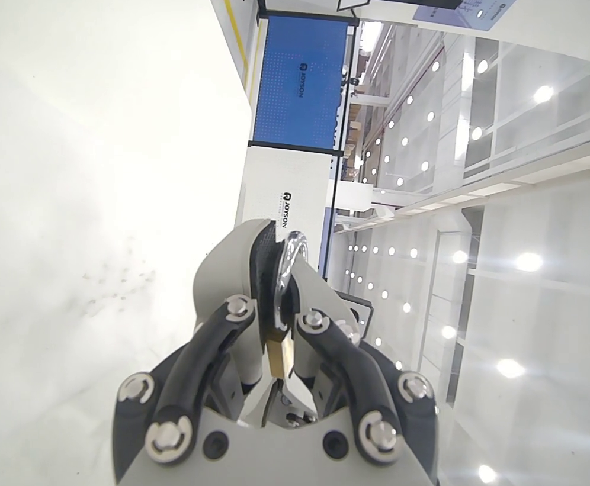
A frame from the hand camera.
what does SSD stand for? Solid-state drive
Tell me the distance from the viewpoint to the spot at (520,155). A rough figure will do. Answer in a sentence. Its depth is about 405 cm.
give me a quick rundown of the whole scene A grey and black gripper is closed around a shiny curved metal piece, with a plain white surface on the left. Behind it are blue and white panels with JOYSON branding, and a large hall with many ceiling lights. The view looks turned on its side.
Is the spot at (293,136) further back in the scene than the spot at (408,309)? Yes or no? No
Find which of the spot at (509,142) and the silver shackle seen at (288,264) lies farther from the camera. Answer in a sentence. The spot at (509,142), it's more distant.
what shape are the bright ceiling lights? Most of them look like round or oval spots.
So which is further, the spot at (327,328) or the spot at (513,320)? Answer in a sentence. I'd go with the spot at (513,320).
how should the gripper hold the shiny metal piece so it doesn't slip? Keep a firm, steady grip on it and avoid sudden wrist moves, since smooth metal can slide out.
